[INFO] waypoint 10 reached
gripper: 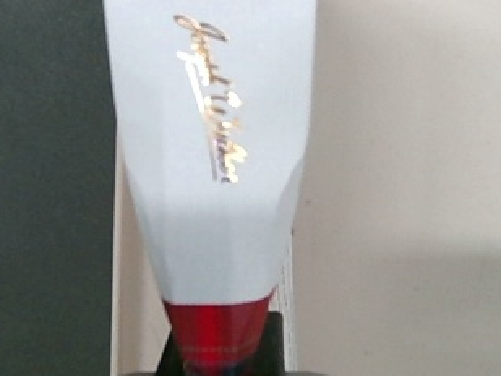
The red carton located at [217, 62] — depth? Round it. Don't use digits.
twelve centimetres
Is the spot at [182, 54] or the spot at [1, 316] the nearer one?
the spot at [182, 54]
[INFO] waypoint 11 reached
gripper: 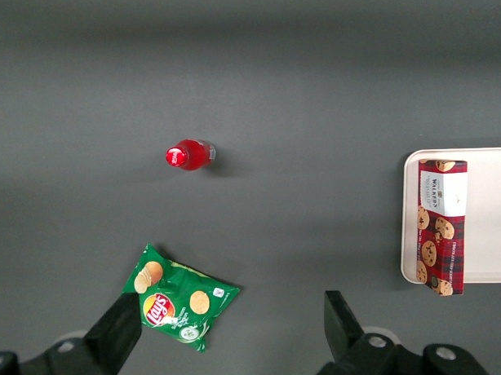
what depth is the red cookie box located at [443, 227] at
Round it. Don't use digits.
fifty-three centimetres
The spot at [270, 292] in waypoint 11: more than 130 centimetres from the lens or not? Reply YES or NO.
NO
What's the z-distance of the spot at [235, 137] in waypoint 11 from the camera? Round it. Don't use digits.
sixty-two centimetres
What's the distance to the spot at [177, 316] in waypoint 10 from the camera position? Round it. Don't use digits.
thirteen centimetres
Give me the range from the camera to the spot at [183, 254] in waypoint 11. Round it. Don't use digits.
sixty-five centimetres
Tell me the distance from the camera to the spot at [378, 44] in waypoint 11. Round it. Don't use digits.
fifty-eight centimetres
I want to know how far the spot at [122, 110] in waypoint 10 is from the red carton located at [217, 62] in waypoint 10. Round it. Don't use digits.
two centimetres
